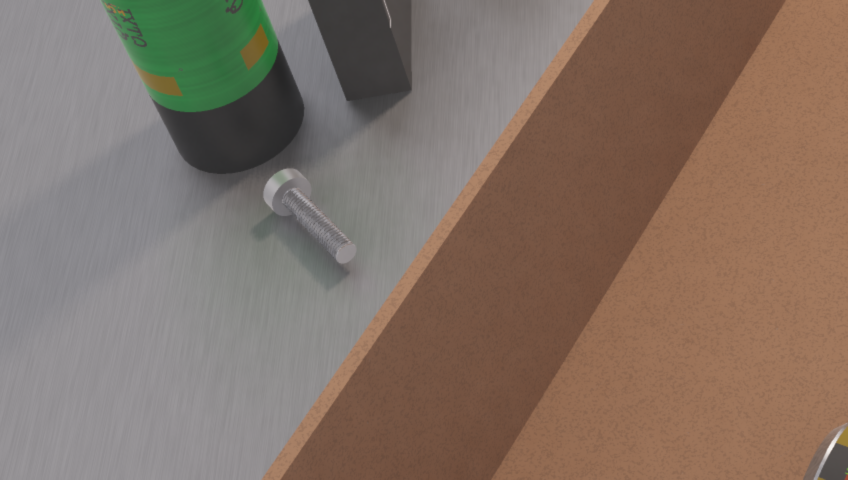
[INFO] farther from viewpoint the surface at (737, 475) vs the bolt seen at (298, 203): bolt seen at (298, 203)
[INFO] range to the surface at (585, 463) (centimeters): 56.8
[INFO] nearest to cam (the surface at (282, 478)|the surface at (713, 25)): surface at (282, 478)
[INFO] d(the bolt seen at (298, 203), the surface at (713, 25)) (centimeters): 18.1
